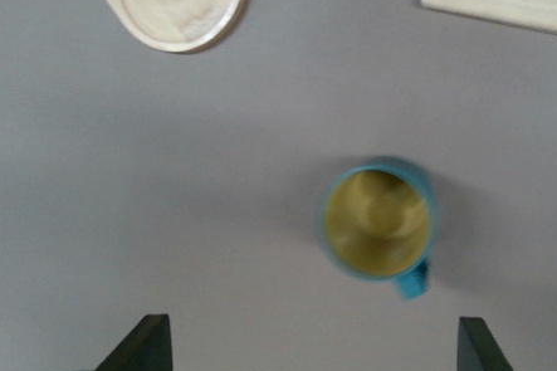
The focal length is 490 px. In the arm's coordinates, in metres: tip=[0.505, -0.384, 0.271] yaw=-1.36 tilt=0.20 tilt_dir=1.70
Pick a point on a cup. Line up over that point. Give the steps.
Cup: pixel (379, 214)
Spot straight below the gripper: (394, 207)
Error right in the image ≈ -0.014 m
Error up in the image ≈ -0.006 m
Image right, in the arm's axes = (cos(yaw), sin(yaw)) = (cos(-1.36), sin(-1.36)) = (0.209, -0.978)
Image up, in the arm's axes = (-sin(yaw), cos(yaw)) = (0.978, 0.209)
Move = error right × image right + error up × image up = -0.014 × (0.209, -0.978) + (-0.006) × (0.978, 0.209) = (-0.009, 0.012) m
Target = tip + move = (0.505, -0.384) + (-0.009, 0.012) = (0.496, -0.372) m
Distance to move = √((-0.009)² + 0.012²) = 0.015 m
Lined up before the move (within 0.02 m)? 0.015 < 0.02, so yes
